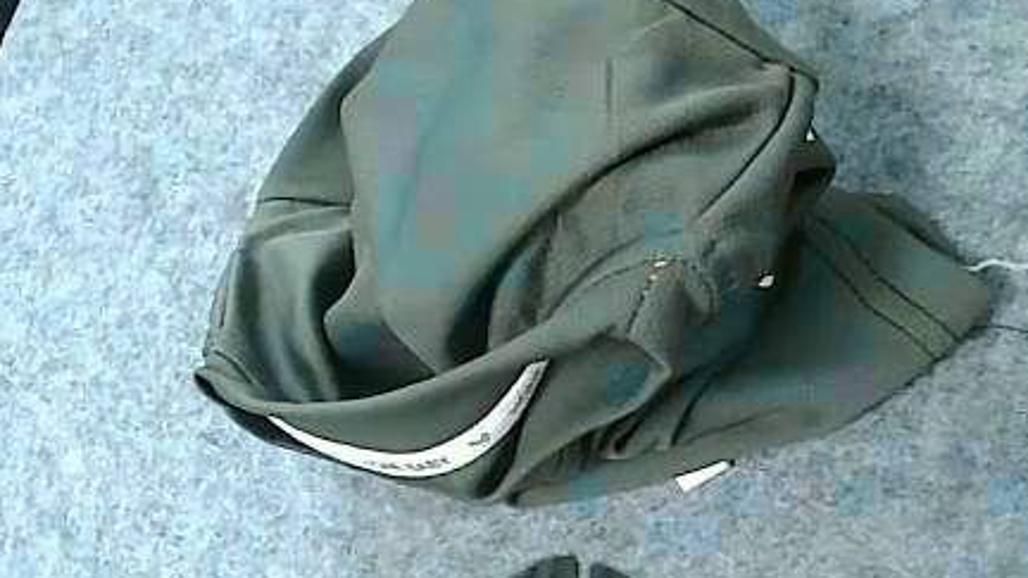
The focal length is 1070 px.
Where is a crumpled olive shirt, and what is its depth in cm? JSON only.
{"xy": [562, 189], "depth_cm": 20.2}
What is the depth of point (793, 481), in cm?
25.3
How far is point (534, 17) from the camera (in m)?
0.213
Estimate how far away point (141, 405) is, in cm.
34.0
